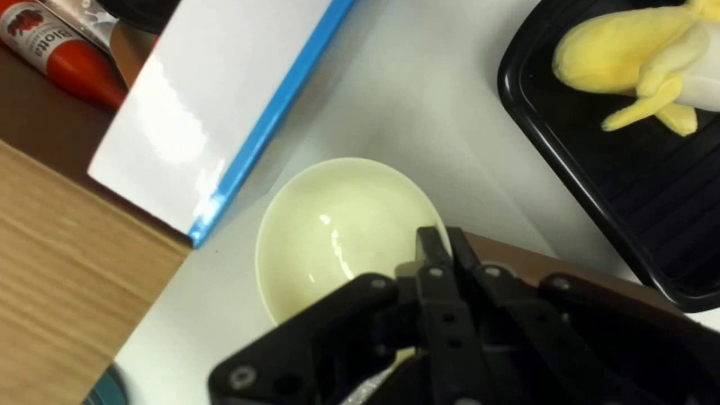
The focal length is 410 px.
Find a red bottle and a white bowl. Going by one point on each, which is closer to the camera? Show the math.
Red bottle: at (36, 34), depth ≈ 23.5 cm
White bowl: at (346, 214), depth ≈ 18.8 cm
Compare the depths: 18.8 < 23.5
Answer: white bowl
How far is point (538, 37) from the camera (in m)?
0.273
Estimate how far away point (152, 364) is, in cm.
34.3
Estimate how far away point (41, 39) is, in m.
0.235
